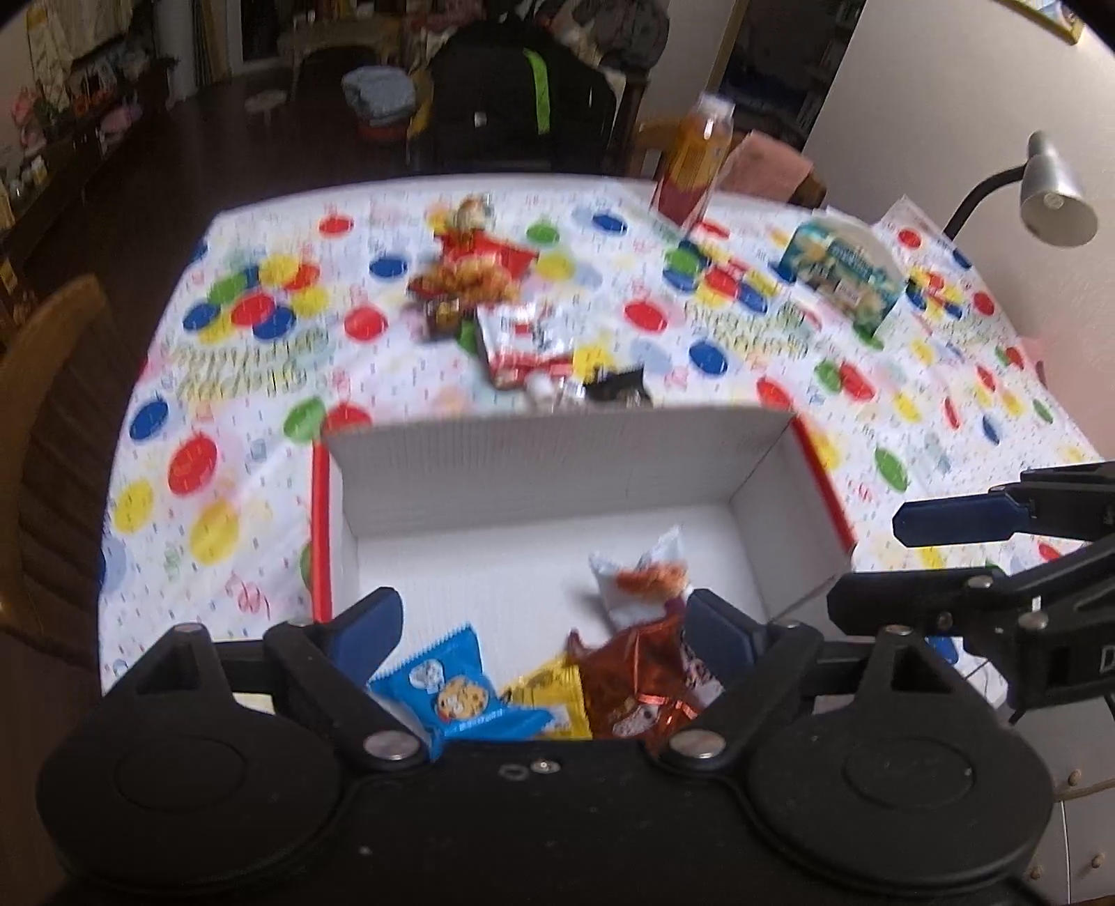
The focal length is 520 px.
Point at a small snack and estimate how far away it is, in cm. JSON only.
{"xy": [644, 592], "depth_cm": 28.9}
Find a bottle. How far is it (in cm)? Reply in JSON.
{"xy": [702, 143], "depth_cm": 49.5}
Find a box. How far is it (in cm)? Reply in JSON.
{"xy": [478, 517], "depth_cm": 32.6}
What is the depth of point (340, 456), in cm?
24.8
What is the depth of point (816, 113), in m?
2.343
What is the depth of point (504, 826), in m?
0.046
